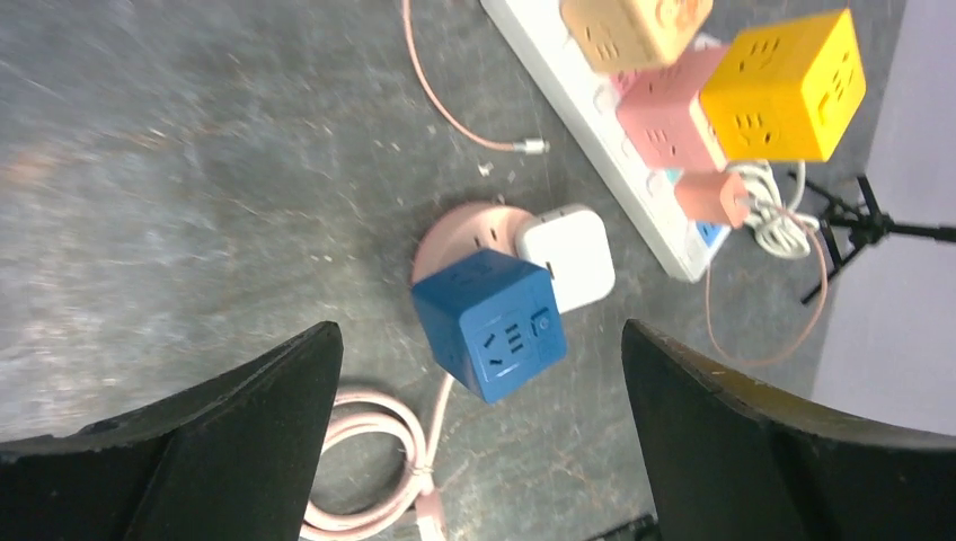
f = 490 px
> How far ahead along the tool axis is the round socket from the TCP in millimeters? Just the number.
124
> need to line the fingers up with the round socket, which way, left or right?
left
